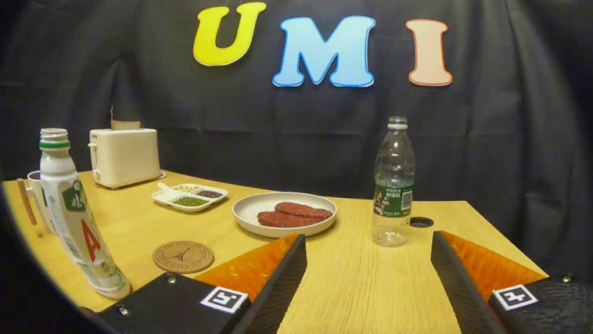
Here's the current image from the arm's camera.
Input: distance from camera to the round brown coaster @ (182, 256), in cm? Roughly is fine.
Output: 33 cm.
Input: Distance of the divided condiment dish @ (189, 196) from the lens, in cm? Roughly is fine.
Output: 57 cm.
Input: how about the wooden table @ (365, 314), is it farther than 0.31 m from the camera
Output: No.
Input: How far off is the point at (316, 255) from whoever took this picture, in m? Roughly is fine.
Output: 0.36 m.
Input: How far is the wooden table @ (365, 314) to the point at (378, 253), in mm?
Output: 144 mm.
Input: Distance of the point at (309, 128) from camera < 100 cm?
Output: Yes.
